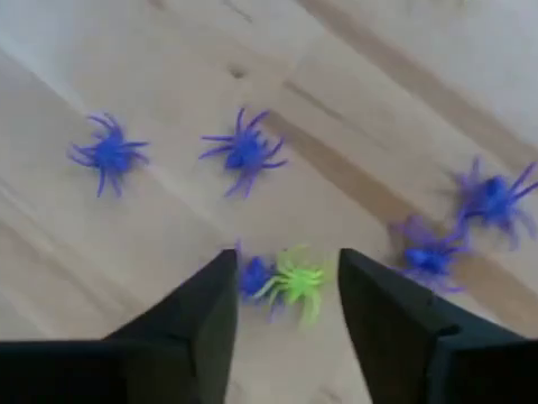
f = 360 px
In a horizontally flipped copy of this photo, is the green spider located at (298,279) to the left or right of the purple spider located at (111,155)?
[a] right
[b] left
[b] left
Which of the purple spider located at (111,155) or the green spider located at (298,279) survives longer if the picture is cropped downward from its top?
[a] the green spider
[b] the purple spider
[a] the green spider
If the box drawn around the purple spider located at (111,155) is expanded until it covers the green spider located at (298,279) too, which vertical edge of the box stays where it was, the left or right one?
[a] left
[b] right
[a] left
Ranked by vertical place in the image, with rank 1 nearest the top edge, which of the green spider located at (298,279) or the purple spider located at (111,155) has the higher-numbered rank?
[a] the green spider
[b] the purple spider
[a] the green spider
